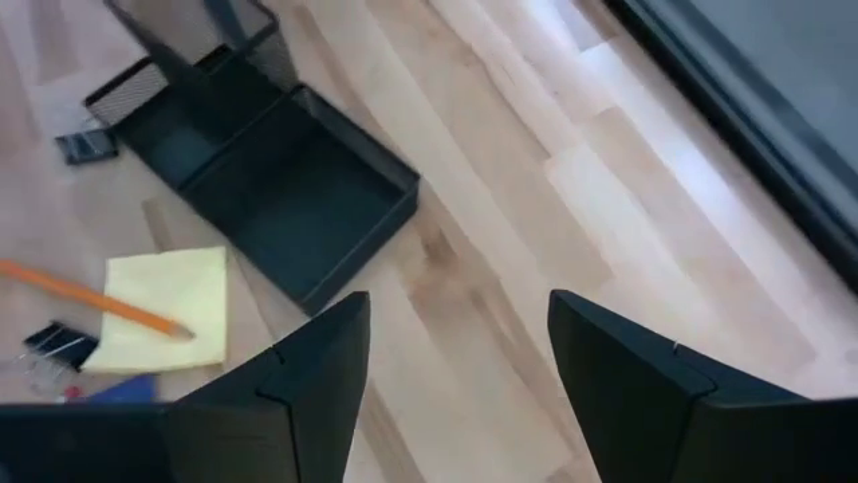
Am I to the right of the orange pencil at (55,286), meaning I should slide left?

Yes.

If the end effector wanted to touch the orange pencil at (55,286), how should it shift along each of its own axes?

0.248 m to the left; 0.069 m down; 0.151 m forward.

